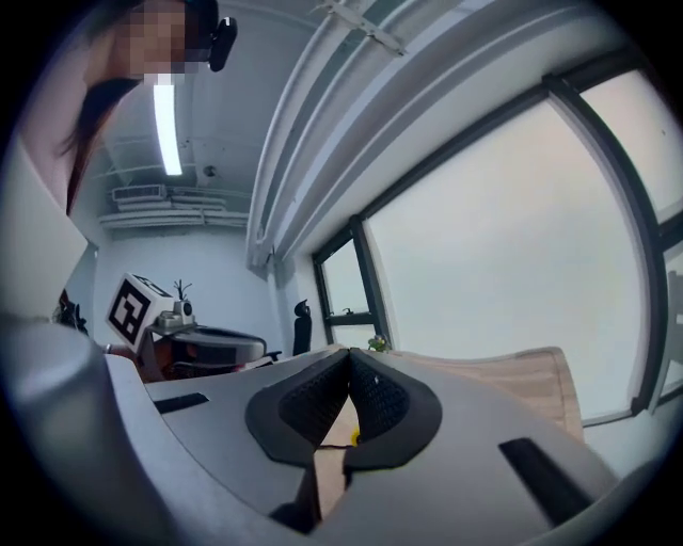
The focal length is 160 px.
1. I'm trying to figure out if the spot at (474, 279) or the spot at (225, 356) is closer to the camera. Which?
The spot at (225, 356).
2. does the camera sit more than 44 in from the spot at (231, 265)
(yes/no)
Yes.
3. What's the additional depth of the spot at (383, 123) compared with the spot at (375, 360)? In inches, please. A rough figure will do.
Approximately 25 in.
4. From the camera, how far is the spot at (259, 220)? In inches, please. A rough figure will do.
Approximately 57 in.
5. depth of the spot at (273, 325)
In inches, please. A rough figure will do.
Approximately 95 in.
6. Taking depth into account, what's the distance between the spot at (375, 360) and the spot at (474, 279)? In inches, please. A rough figure will do.
Approximately 37 in.
7. How distant is the spot at (383, 123) from the spot at (259, 220)? In inches, please. A rough figure will do.
Approximately 53 in.
